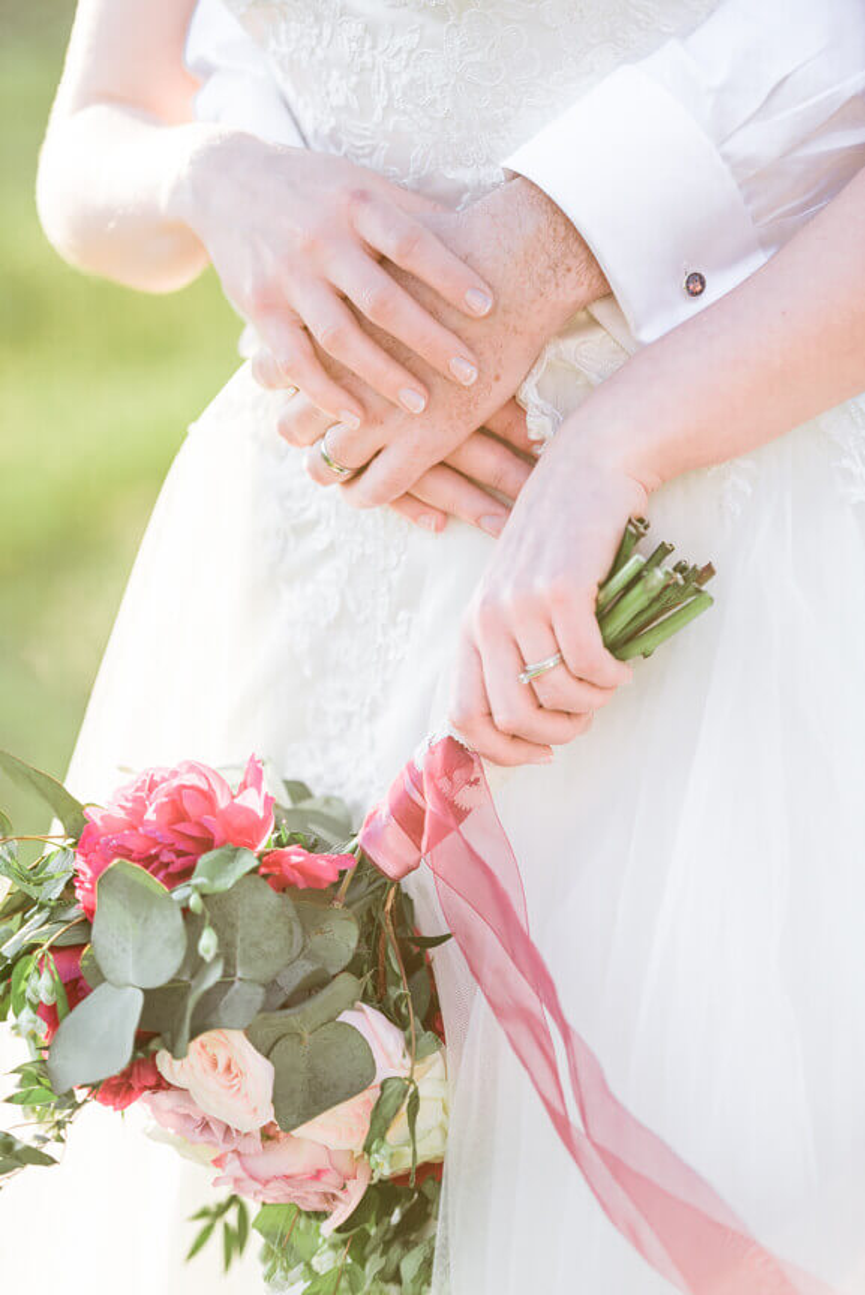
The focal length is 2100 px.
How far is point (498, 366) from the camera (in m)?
1.074
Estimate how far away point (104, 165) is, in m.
1.267
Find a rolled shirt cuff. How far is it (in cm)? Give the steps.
Position in the image: (646, 198)
Opposite edges: (580, 99), (712, 300)
Apparent span = √((712 − 580)² + (300 − 99)²) = 240 px
Physical span ≈ 12.0 cm
Depth = focal length × physical span / apparent span = 2100 × 12.0 / 240 = 105.0 cm
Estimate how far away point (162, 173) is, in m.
1.213
